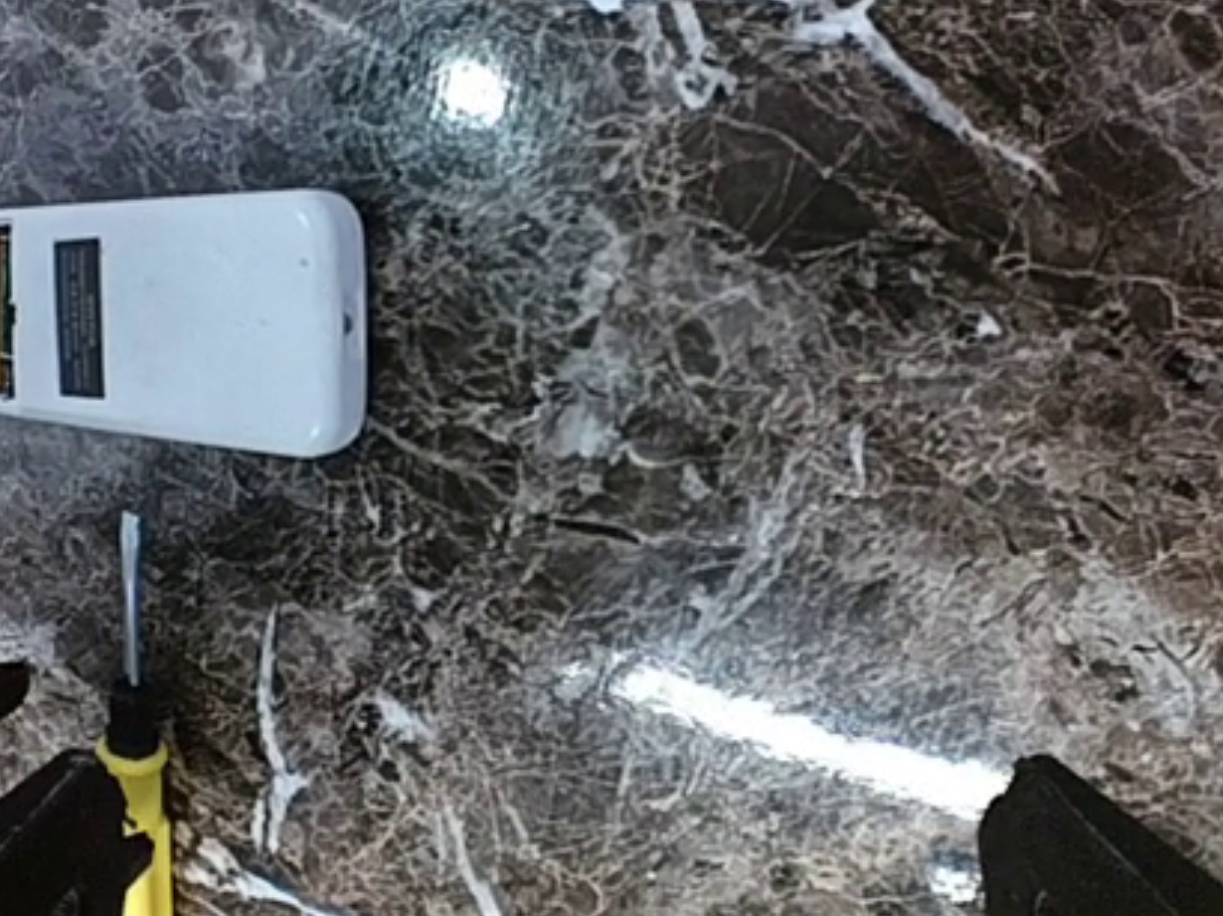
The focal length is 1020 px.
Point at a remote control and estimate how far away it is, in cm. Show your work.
Position in the image: (183, 323)
Endpoints: (161, 198), (161, 440)
Span in the image = 440 - 198 = 242 px
Actual span ~ 5.3 cm
Depth = focal length * actual span / span in the image = 1020 * 5.3 / 242 = 22.3 cm
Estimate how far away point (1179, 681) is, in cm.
15.1
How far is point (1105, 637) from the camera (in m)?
0.156
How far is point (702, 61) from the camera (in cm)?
18.0
